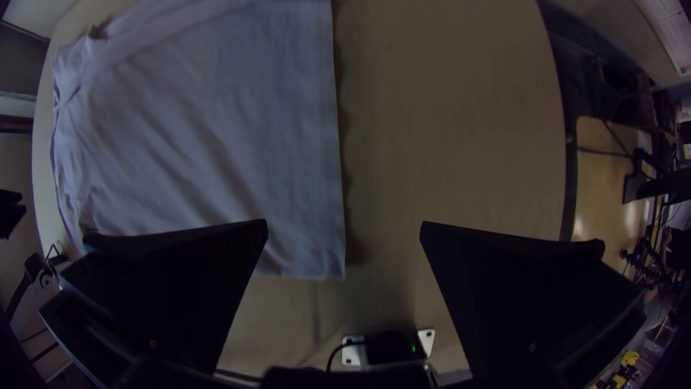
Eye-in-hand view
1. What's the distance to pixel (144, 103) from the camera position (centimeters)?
23.5 cm
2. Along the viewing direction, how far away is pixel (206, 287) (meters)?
0.061 m
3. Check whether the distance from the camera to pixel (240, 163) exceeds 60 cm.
no
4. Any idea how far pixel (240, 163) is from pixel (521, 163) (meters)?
0.319 m
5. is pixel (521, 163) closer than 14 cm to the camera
no
